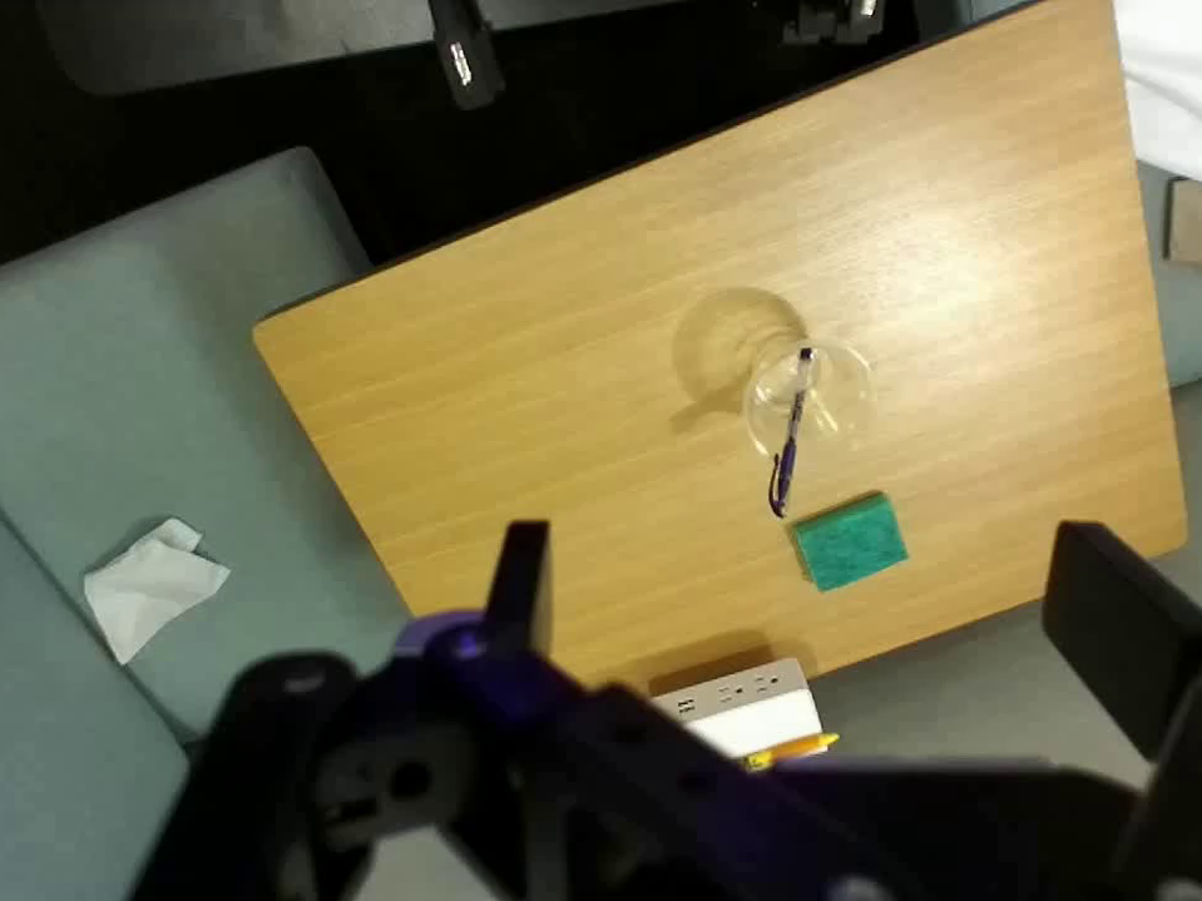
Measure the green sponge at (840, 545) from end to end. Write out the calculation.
Physical span ≈ 8.2 cm
Endpoints: (804, 561), (896, 523)
Span in pixels = √((896 − 804)² + (561 − 523)²) = 100 px
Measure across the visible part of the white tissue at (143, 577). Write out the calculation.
Physical span ≈ 9.1 cm
Endpoints: (124, 553), (174, 617)
Span in pixels = √((174 − 124)² + (617 − 553)²) = 81 px
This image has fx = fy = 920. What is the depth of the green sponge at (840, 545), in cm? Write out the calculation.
Distance = focal length × physical span / span in pixels = 920 × 8.2 / 100 = 75.4 cm
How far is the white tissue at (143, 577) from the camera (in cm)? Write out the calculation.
Distance = focal length × physical span / span in pixels = 920 × 9.1 / 81 = 103.4 cm
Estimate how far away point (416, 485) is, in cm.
72.5
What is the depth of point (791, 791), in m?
0.084
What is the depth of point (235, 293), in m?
0.906
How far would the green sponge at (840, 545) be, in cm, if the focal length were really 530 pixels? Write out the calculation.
Distance = focal length × physical span / span in pixels = 530 × 8.2 / 100 = 43.5 cm
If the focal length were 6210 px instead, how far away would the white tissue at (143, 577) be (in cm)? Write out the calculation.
Distance = focal length × physical span / span in pixels = 6210 × 9.1 / 81 = 697.7 cm
